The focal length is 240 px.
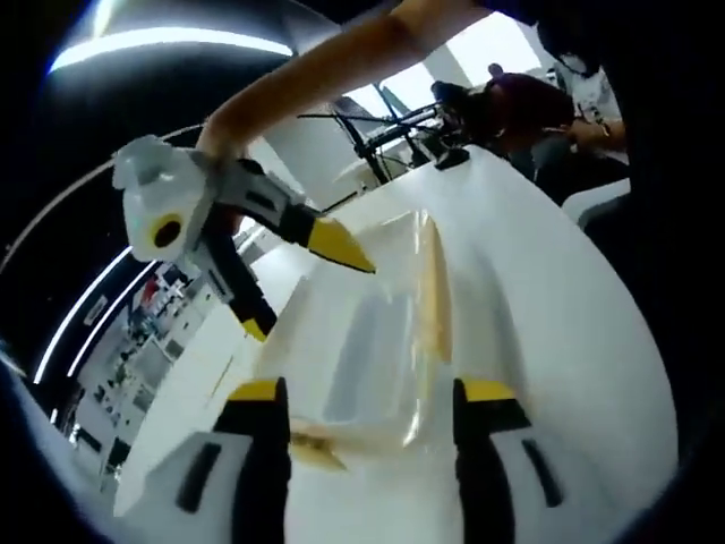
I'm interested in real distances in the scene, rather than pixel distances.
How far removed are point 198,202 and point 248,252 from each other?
316.8 cm

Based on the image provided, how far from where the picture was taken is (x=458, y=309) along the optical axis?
0.202 m

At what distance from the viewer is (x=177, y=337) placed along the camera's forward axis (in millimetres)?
1637

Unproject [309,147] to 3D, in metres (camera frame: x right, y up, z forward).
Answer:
(-1.198, 2.596, 4.459)

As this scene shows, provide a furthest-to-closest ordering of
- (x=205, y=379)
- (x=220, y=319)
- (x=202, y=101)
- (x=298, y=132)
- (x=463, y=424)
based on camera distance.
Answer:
(x=298, y=132), (x=202, y=101), (x=220, y=319), (x=205, y=379), (x=463, y=424)

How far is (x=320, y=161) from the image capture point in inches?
180.99

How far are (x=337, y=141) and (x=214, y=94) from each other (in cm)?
268.3

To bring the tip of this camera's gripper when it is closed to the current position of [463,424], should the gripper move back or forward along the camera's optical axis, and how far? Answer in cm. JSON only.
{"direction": "back", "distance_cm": 5.1}

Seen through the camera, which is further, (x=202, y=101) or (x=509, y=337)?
(x=202, y=101)

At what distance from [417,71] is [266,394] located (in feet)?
16.625

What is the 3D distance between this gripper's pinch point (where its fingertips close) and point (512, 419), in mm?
84

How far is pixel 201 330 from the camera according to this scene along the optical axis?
0.783m

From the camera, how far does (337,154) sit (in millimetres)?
4473

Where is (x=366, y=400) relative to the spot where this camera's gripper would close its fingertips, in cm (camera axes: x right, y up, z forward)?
(0.2, -5.4, 4.8)

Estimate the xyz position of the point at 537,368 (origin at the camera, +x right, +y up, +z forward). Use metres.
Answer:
(0.112, -0.064, 0.117)

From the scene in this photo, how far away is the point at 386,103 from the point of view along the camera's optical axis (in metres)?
1.309

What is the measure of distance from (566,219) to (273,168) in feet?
15.459

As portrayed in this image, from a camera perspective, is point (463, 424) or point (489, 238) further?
point (489, 238)

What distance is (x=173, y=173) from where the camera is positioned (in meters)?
0.108

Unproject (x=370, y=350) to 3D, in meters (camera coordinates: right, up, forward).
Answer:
(0.004, -0.075, 0.216)

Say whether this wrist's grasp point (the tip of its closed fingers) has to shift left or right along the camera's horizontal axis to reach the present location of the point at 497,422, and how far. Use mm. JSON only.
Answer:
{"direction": "right", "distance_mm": 48}

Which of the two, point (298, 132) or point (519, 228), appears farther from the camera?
point (298, 132)

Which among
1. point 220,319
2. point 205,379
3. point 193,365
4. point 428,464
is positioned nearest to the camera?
point 428,464

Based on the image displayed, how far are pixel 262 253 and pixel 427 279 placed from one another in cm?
312.9

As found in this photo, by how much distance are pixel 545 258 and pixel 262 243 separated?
317.6 cm

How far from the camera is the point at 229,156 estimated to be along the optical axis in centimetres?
15.0

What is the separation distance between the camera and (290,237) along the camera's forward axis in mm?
155
